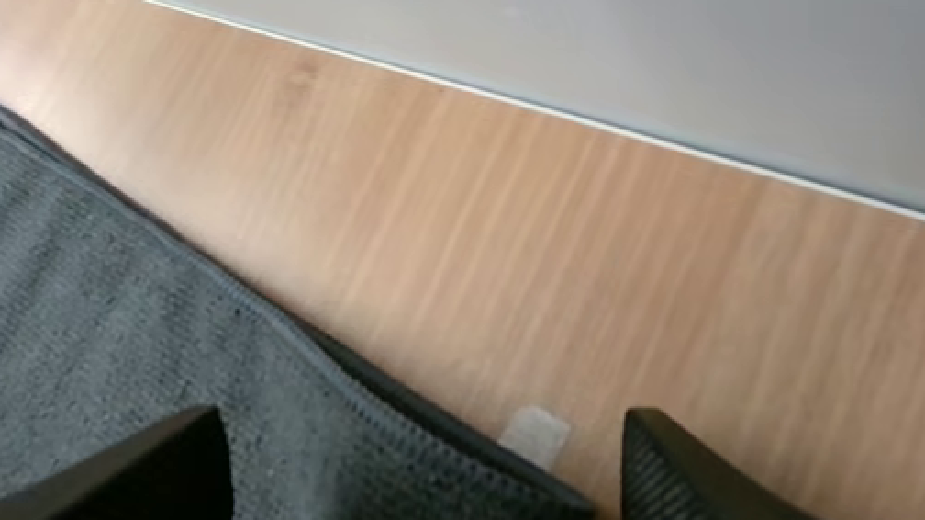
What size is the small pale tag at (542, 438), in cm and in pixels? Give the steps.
Real size ≈ 1.1 cm
Endpoints: (510, 420), (561, 450)
Apparent size = √((561 - 510)² + (450 - 420)²) = 59 px
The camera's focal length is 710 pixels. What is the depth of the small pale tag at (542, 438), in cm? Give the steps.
Distance = focal length · real size / apparent size = 710 · 1.1 / 59 = 13.2 cm
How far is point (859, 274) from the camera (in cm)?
11.4
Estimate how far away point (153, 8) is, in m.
0.23
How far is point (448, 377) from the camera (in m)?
0.14
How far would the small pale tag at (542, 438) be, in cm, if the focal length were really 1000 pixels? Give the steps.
Distance = focal length · real size / apparent size = 1000 · 1.1 / 59 = 18.6 cm
